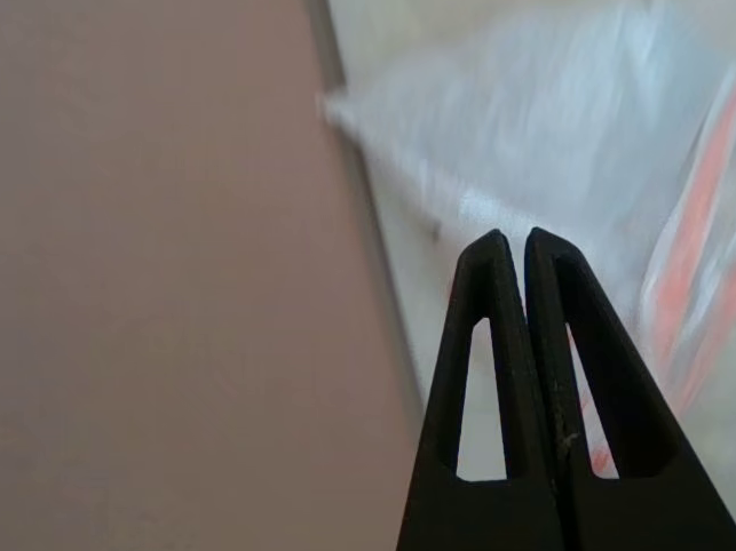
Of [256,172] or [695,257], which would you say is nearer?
[256,172]

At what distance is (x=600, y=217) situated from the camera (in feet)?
1.74

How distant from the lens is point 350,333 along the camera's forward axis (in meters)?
0.58

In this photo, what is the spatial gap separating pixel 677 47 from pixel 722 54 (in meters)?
0.10

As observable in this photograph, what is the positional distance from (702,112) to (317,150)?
0.31 m

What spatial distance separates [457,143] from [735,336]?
0.32 metres

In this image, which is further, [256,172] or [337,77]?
[337,77]

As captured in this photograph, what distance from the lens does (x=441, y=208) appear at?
21.16 inches

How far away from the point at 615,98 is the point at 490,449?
0.32 meters

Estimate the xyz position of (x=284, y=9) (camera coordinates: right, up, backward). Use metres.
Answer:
(-0.070, 0.226, -0.651)

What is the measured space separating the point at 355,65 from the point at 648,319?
1.235 feet

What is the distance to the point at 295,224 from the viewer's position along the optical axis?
550mm

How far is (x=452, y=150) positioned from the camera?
54.1 centimetres

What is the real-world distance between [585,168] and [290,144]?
0.22 metres

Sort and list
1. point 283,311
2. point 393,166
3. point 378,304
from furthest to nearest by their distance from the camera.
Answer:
point 378,304 → point 393,166 → point 283,311

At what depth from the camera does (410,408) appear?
24.99 inches

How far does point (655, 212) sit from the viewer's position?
55.9cm

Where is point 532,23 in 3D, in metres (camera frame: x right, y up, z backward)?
(0.123, 0.188, -0.550)

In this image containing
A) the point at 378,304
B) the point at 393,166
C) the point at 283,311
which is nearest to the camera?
the point at 283,311

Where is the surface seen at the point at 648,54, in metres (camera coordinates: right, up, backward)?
(0.200, 0.159, -0.518)

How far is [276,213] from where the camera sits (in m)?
0.53

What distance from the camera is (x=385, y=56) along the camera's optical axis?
0.74 meters

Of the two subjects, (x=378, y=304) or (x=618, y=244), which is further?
(x=378, y=304)
